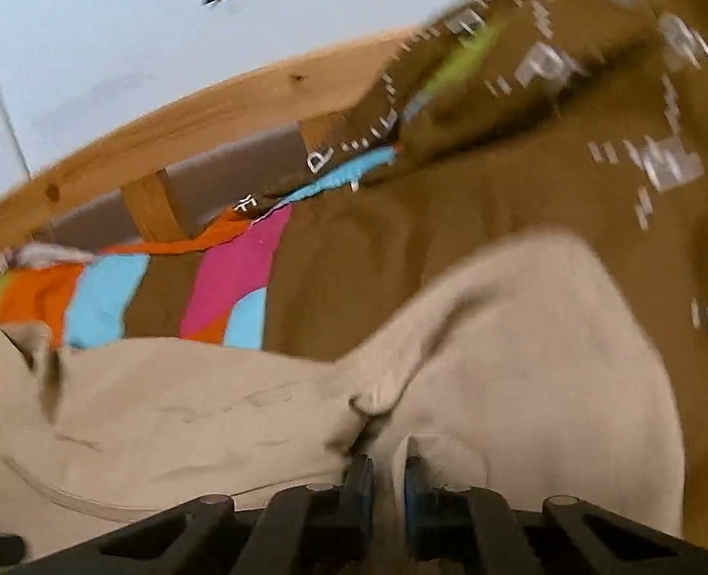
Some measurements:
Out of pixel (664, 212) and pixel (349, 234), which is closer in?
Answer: pixel (664, 212)
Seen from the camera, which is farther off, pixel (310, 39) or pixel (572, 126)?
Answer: pixel (310, 39)
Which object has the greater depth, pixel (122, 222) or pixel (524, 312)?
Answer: pixel (122, 222)
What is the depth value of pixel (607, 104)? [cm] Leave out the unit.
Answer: 21.7
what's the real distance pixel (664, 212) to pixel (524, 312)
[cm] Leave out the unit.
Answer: 8.8
